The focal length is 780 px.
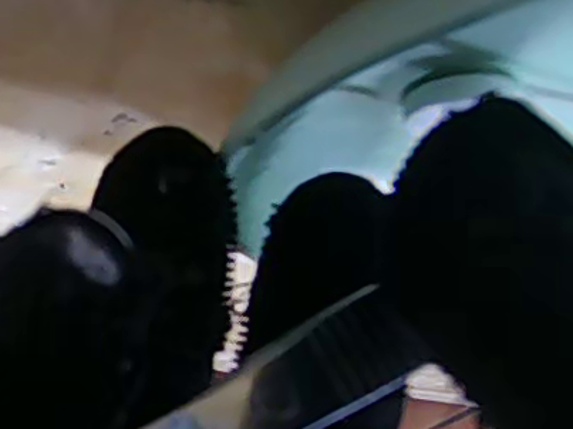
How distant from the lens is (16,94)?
11.9cm

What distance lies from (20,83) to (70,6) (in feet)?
0.076

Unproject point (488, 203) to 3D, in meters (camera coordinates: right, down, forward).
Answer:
(0.017, -0.001, 0.078)

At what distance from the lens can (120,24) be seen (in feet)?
0.339

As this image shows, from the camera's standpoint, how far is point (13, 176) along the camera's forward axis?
0.151m

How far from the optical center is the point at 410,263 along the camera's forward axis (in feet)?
0.266

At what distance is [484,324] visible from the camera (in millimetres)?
74

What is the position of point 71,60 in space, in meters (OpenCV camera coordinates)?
(-0.031, -0.023, 0.111)

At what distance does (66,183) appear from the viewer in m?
0.155

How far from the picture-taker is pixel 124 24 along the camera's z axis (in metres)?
0.103

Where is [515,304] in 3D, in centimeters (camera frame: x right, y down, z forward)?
(1.8, 0.8, 7.3)

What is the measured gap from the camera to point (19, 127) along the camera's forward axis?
13.0cm

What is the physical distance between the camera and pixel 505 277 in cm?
7.4
